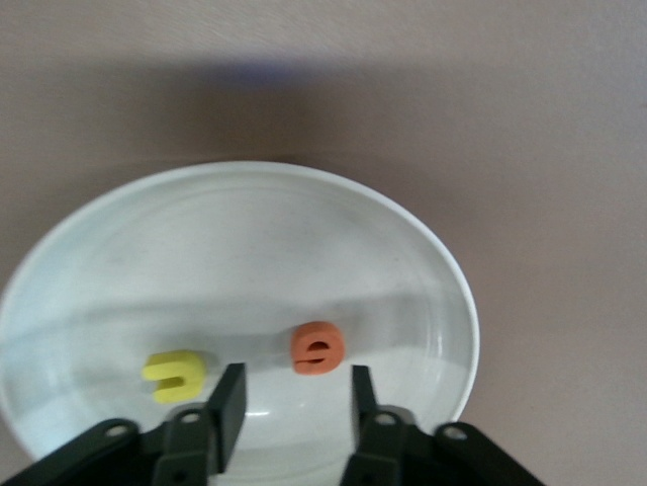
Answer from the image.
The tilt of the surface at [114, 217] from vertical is 38 degrees.
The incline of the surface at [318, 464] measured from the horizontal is 25 degrees.
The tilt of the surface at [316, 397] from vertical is 89 degrees.
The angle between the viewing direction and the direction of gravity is 24 degrees.
